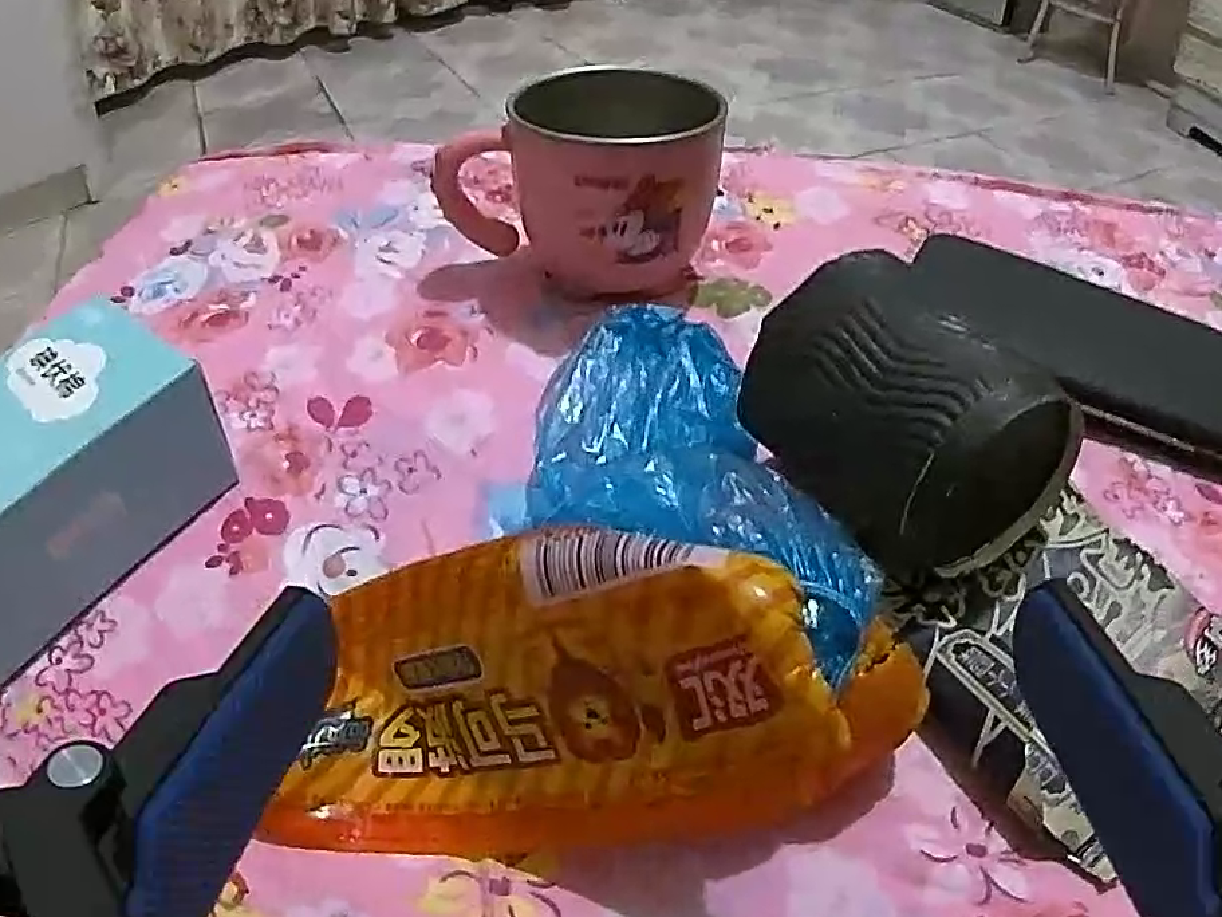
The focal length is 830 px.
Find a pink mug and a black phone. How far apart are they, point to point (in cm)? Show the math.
Pink mug: at (615, 193), depth ≈ 27.1 cm
Black phone: at (1087, 342), depth ≈ 28.5 cm
Gap in the image plane ≈ 18.2 cm
Depth gap = 28.5 - 27.1 = 1.4 cm
Total distance = √(gap in the image plane² + depth gap²) = √(18.2² + 1.4²) = 18.3 cm
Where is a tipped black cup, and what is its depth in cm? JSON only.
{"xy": [905, 422], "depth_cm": 18.7}
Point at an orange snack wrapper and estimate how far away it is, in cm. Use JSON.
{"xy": [590, 701], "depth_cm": 13.9}
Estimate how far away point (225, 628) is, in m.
0.189
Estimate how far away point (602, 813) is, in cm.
14.4
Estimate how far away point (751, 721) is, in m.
0.129
